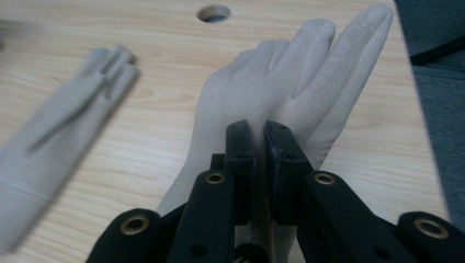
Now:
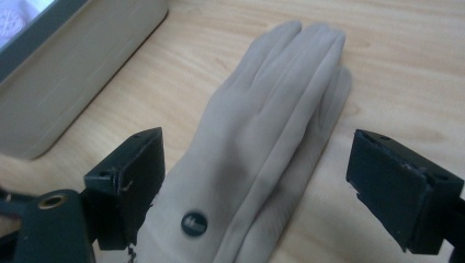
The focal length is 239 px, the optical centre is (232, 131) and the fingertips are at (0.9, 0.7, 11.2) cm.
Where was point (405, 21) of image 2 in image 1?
[181, 40]
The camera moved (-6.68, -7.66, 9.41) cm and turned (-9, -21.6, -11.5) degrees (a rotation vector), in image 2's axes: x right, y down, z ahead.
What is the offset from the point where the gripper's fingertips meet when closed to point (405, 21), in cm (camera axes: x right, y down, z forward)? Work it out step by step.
In image 1: (181, 40)
Lens distortion: small
Corrected for the turn = (181, 40) rotated by (9, 21.6, 11.5) degrees = (296, -7)
Disparity in x = 296 - 405 = -109 px
Pixels from centre = 296 - 232 = 64 px
Depth = (focal length · move right - pixels from centre · move ahead) / disparity = (239 · (-6.68) - 64 · 9.41) / (-109) = (-1596.52 - 602.24) / (-109) = -2198.76 / (-109) = 20.2 cm
Right of the camera ≈ 14.8 cm
Down from the camera ≈ -9.4 cm
Offset = (right, down, depth) - fingertips = (14.8, -9.4, 20.2) - (0.9, 0.7, 11.2) = (13.9, -10.1, 9.0) cm
Between the fingers? no
